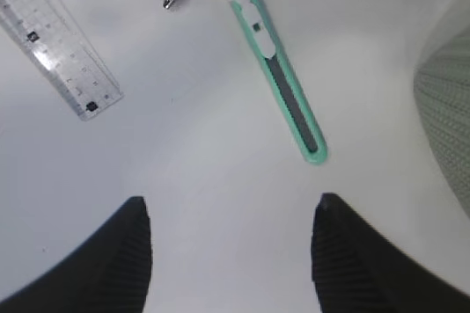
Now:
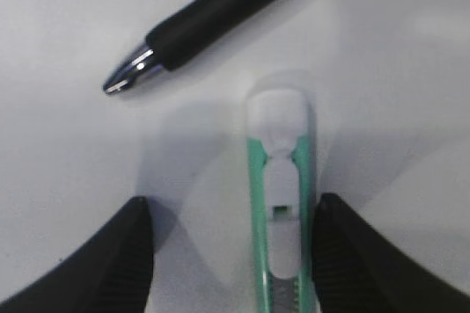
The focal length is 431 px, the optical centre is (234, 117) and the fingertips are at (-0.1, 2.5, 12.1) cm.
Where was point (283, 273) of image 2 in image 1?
[269, 54]
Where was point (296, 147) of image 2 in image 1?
out of view
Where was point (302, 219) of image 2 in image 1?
[267, 27]
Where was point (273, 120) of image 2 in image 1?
out of view
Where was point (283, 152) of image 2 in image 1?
[246, 0]
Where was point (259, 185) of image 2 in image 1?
[242, 20]
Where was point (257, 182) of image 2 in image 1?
[241, 19]
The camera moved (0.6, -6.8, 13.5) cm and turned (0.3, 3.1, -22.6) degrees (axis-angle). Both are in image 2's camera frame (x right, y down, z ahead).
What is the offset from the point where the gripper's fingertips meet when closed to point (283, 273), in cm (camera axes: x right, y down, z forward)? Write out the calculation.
Same point in image 1: (269, 54)
Lens distortion: small
Without the rotation = (269, 54) rotated by (-0.3, -3.1, 22.6) degrees = (267, 70)
Parallax in y = 70 - 273 = -203 px
Pixels from centre = 70 - 117 = -47 px
Depth = (focal length * move down - pixels from centre * move ahead) / parallax = (431 * (-6.8) - (-47) * 13.5) / (-203) = (-2930.8 - (-634.5)) / (-203) = -2296.3 / (-203) = 11.3 cm
Right of the camera = (x - centre x) * depth / focal length = (283 - 234) * 11.3 / 431 = 1.3 cm
Down from the camera = (y - centre y) * depth / focal length = (273 - 117) * 11.3 / 431 = 4.1 cm
From the fingertips = (right, down, depth) - fingertips = (1.3, 4.1, 11.3) - (-0.1, 2.5, 12.1) = (1.4, 1.6, -0.8) cm
Would the fingertips close on that exact spot? maybe
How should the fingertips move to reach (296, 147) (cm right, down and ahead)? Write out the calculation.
Same point in image 1: out of view, so can't triangulate
Estimated depth ~ 11.0 cm
Right of the camera = (x - centre x) * depth / focal length = (296 - 234) * 11.0 / 431 = 1.6 cm
Down from the camera = (y - centre y) * depth / focal length = (147 - 117) * 11.0 / 431 = 0.8 cm
From the fingertips = (right, down, depth) - fingertips = (1.6, 0.8, 11.0) - (-0.1, 2.5, 12.1) = (1.7, -1.7, -1.1) cm
Would the fingertips close on that exact spot? no
